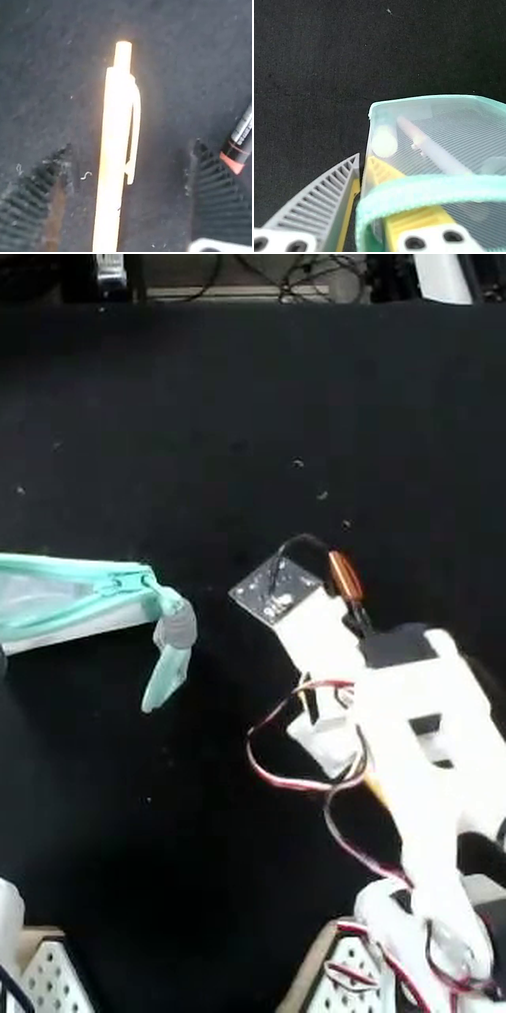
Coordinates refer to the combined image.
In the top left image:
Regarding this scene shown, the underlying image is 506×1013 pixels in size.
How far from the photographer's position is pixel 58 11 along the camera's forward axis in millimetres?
115

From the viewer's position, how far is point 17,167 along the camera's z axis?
0.142m

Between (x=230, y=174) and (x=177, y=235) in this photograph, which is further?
(x=177, y=235)

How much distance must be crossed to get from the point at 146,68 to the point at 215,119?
0.037m

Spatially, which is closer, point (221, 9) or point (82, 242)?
point (221, 9)

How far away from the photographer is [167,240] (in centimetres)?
16.5

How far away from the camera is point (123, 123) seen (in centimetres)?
13.1

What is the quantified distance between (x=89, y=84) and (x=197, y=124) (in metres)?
0.048

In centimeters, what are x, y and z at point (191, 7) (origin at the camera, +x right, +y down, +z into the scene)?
(2.4, -4.3, 11.8)

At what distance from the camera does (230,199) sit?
0.330 feet

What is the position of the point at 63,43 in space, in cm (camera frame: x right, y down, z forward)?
(-2.3, -3.1, 12.0)

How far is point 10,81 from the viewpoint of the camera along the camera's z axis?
0.125 m

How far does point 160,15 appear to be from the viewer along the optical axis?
118 millimetres

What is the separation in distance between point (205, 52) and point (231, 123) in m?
0.033

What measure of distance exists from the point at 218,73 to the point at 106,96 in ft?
0.147

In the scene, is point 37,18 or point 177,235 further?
point 177,235

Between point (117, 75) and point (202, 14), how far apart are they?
38mm

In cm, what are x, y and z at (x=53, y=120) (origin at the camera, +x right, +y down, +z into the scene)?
(-3.0, -0.2, 13.3)

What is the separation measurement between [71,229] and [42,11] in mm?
100

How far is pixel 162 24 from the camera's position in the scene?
119mm

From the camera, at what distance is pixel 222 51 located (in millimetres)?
126
